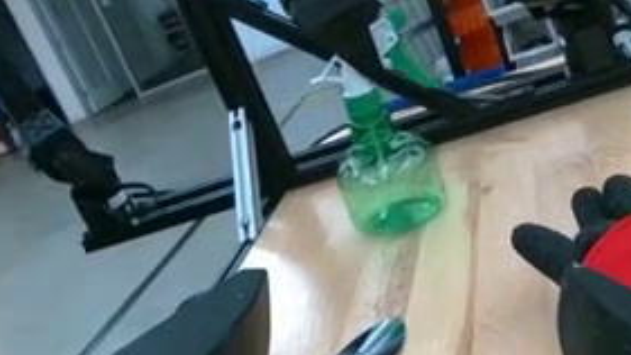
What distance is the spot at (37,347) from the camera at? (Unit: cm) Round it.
approximately 280 centimetres
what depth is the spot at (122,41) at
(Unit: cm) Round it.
approximately 497 centimetres
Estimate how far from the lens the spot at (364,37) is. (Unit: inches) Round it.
approximately 21 inches
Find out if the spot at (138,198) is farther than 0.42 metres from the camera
yes
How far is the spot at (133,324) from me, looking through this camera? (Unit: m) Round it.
approximately 2.77 metres
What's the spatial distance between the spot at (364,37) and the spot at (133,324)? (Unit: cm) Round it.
approximately 244 centimetres
